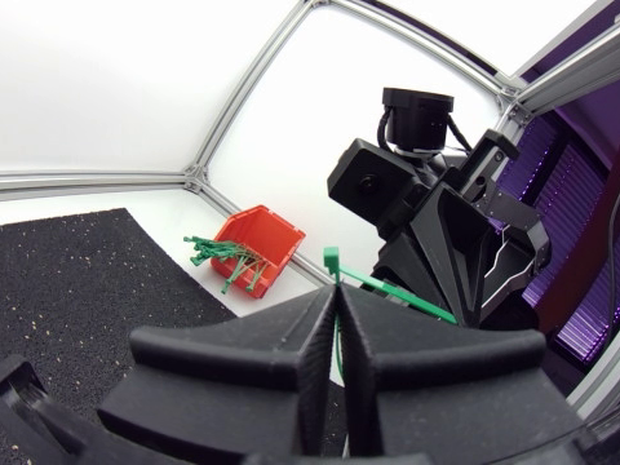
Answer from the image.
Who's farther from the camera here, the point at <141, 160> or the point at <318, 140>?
The point at <318, 140>

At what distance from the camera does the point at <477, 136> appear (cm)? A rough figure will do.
69 cm

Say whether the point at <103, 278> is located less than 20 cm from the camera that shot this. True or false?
False

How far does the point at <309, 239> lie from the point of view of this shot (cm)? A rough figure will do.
85 cm

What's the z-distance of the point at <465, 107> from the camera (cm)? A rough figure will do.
68 cm

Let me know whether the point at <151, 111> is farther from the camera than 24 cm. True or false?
True

